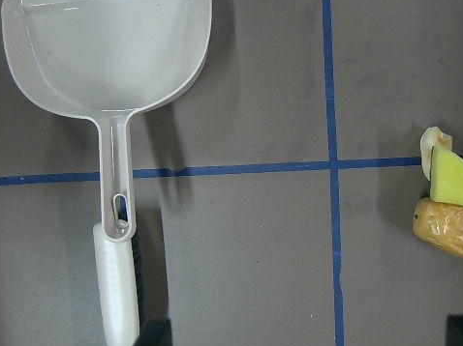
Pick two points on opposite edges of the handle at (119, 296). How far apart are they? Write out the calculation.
Physical span ~ 3.9 cm
Edge pixels: (99, 299), (136, 295)
Span in the image = sqrt((136 - 99)**2 + (299 - 295)**2) = 37 px
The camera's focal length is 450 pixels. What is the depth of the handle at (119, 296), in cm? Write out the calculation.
Depth = focal length * physical span / span in the image = 450 * 3.9 / 37 = 47.4 cm
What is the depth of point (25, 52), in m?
0.495
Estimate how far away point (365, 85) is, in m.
0.521
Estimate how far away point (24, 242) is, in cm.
52.2
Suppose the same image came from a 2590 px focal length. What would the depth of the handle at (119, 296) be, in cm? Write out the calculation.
Depth = focal length * physical span / span in the image = 2590 * 3.9 / 37 = 273.0 cm
